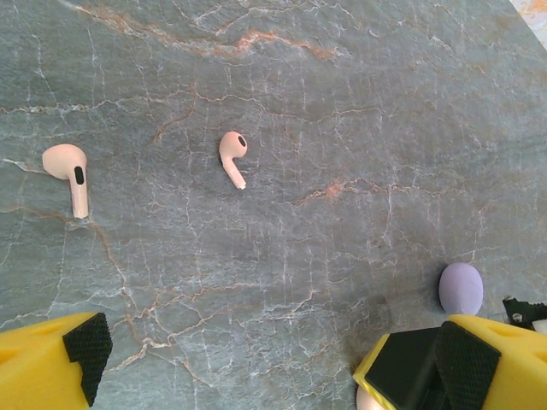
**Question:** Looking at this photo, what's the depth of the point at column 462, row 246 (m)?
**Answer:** Estimated at 0.327 m.

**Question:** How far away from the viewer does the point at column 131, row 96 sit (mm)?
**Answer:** It's 169 mm away.

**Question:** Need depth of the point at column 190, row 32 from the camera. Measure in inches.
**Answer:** It's 7.4 in away.

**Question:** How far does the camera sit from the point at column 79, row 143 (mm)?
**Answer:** It's 155 mm away.

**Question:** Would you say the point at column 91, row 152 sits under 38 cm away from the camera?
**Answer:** Yes.

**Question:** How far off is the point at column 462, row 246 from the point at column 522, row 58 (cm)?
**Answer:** Roughly 29.7 cm.

